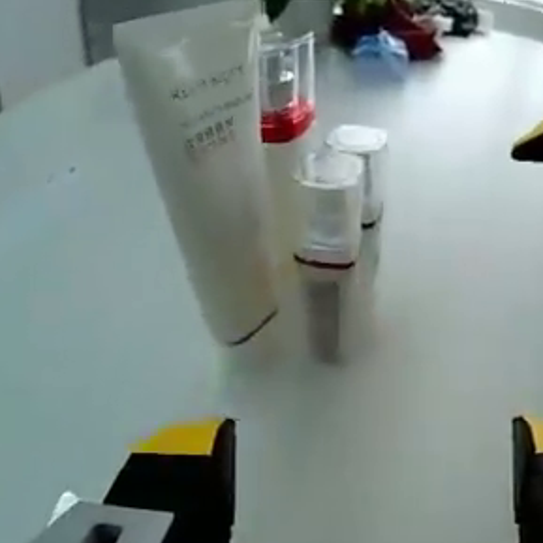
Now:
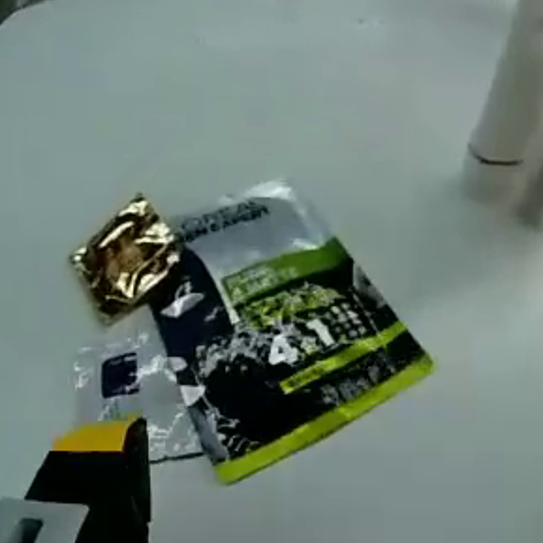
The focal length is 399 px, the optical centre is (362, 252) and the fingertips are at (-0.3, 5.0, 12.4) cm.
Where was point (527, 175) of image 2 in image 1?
[296, 326]
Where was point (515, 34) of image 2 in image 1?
[164, 176]
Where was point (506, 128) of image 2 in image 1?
[233, 301]
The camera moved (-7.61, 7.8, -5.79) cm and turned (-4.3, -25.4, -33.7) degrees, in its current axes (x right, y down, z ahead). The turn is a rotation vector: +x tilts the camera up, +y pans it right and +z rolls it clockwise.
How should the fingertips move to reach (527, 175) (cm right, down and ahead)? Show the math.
In image 1: (296, 326)
Lens distortion: large, but it has little effect on this depth
Without the rotation = (296, 326) rotated by (4.3, 25.4, 33.7) degrees = (444, 299)
Parallax in y = 299 - 175 = 124 px
Pixels from centre = 299 - 252 = 47 px
Depth = (focal length * move down - pixels from centre * move ahead) / parallax = (399 * 7.8 - 47 * (-5.79)) / 124 = (3112.2 - (-272.13)) / 124 = 3384.33 / 124 = 27.3 cm
Right of the camera: about 12.1 cm
Down from the camera: about -5.7 cm
Offset = (right, down, depth) - fingertips = (12.1, -5.7, 27.3) - (-0.3, 5.0, 12.4) = (12.4, -10.7, 14.9) cm
Between the fingers? no
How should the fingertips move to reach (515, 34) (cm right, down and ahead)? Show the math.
In image 1: (164, 176)
Lens distortion: too large to triangulate
Depth: about 19.9 cm
Right of the camera: about 9.1 cm
Down from the camera: about -13.0 cm
Offset = (right, down, depth) - fingertips = (9.1, -13.0, 19.9) - (-0.3, 5.0, 12.4) = (9.4, -18.0, 7.5) cm
Between the fingers? no
